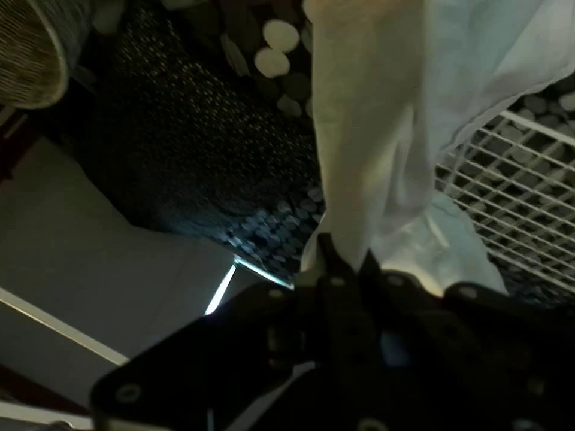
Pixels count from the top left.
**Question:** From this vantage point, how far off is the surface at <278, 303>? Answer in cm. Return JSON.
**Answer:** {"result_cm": 11.6}

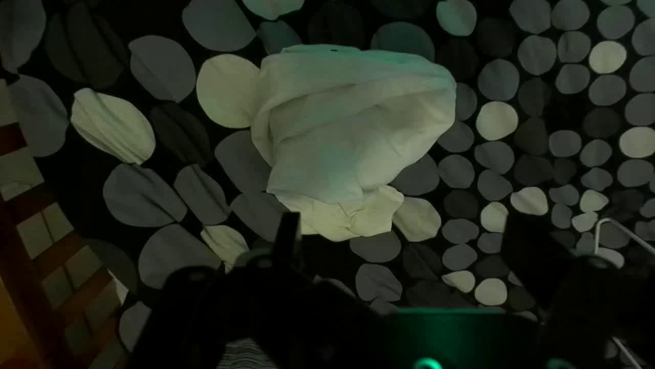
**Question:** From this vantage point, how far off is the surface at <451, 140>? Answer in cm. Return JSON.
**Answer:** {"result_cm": 52.4}

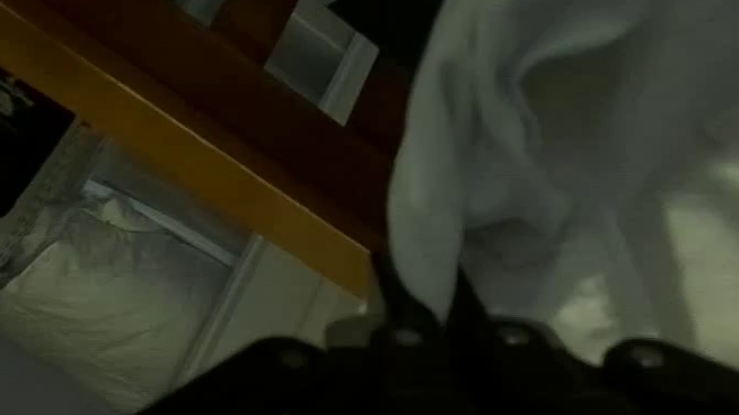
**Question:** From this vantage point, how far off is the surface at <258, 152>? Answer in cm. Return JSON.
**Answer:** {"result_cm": 40.3}

